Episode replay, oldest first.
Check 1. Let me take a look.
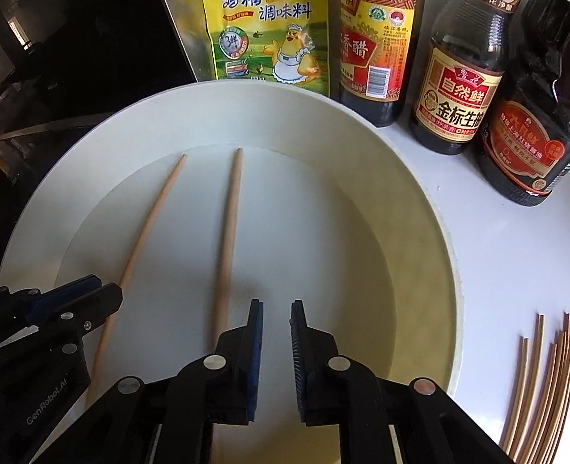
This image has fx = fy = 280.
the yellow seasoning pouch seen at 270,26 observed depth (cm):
21.2
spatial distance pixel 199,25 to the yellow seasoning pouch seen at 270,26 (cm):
7.2
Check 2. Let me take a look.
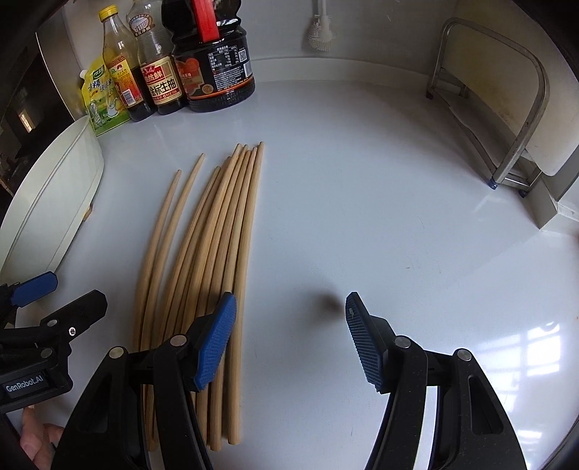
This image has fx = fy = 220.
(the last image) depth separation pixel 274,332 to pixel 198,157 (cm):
7.8
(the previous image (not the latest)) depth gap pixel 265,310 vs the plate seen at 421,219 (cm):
3.7
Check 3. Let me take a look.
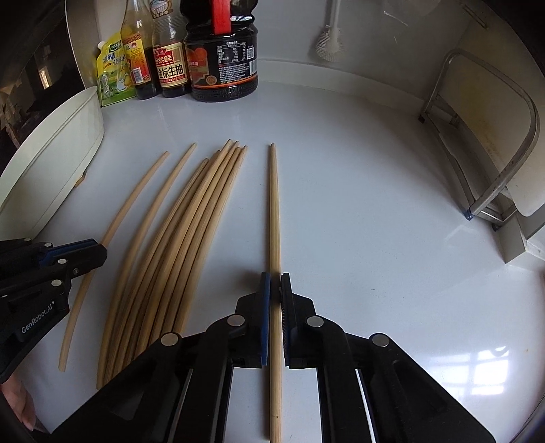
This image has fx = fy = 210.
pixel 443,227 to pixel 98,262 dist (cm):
30.8
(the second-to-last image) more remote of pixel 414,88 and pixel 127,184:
pixel 414,88
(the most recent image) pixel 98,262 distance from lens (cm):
12.1
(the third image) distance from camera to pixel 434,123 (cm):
22.5
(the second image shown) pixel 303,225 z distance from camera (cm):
15.5
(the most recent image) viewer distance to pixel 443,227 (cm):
15.7
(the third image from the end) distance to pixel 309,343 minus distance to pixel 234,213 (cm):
-9.4
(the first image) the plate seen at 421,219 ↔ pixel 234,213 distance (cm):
11.8
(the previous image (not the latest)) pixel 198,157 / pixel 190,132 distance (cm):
6.3
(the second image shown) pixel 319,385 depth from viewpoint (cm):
10.6
